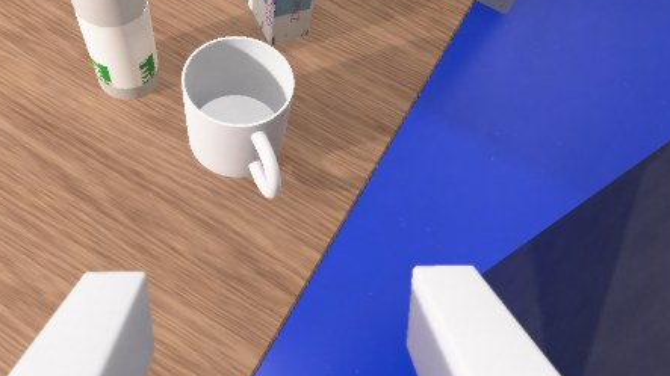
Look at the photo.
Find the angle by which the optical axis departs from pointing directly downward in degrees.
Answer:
29
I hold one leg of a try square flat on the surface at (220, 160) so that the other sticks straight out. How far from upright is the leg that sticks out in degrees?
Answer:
89
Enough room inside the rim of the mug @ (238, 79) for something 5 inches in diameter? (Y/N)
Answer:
N
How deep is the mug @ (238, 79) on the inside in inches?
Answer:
3
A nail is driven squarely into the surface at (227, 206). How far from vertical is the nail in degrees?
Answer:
0
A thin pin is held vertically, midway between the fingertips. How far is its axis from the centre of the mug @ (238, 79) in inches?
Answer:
8
